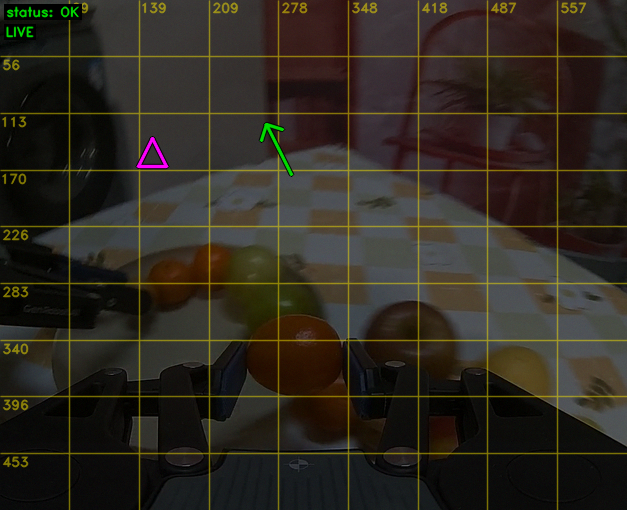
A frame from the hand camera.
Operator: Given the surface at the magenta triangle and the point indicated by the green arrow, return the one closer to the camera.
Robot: The point indicated by the green arrow.
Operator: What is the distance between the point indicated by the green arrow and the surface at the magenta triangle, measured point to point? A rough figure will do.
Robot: About 603 millimetres.
